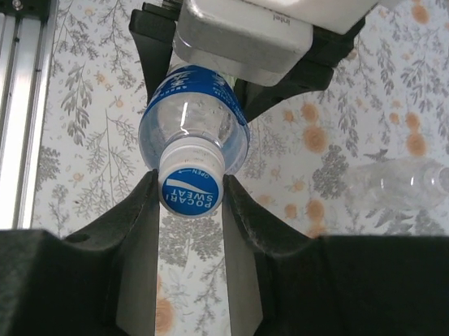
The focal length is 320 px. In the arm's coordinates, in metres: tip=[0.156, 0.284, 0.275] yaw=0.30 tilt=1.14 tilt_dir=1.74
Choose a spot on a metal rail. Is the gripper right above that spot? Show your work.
Metal rail: at (1, 67)
Where the gripper would land: (193, 180)
Error right in the image: about -0.177 m
Error up in the image: about 0.166 m
Image right, in the arm's axes = (cos(yaw), sin(yaw)) = (cos(0.30), sin(0.30)) = (0.955, 0.296)
Image up, in the arm's axes = (-sin(yaw), cos(yaw)) = (-0.296, 0.955)
Move = error right * image right + error up * image up = -0.177 * (0.955, 0.296) + 0.166 * (-0.296, 0.955) = (-0.218, 0.106) m
New position = tip + move = (0.156, 0.284) + (-0.218, 0.106) = (-0.062, 0.390) m
Distance to move = sqrt((-0.218)^2 + 0.106^2) = 0.242 m
Lined up (within 0.02 m)? 0.242 >= 0.02, so no
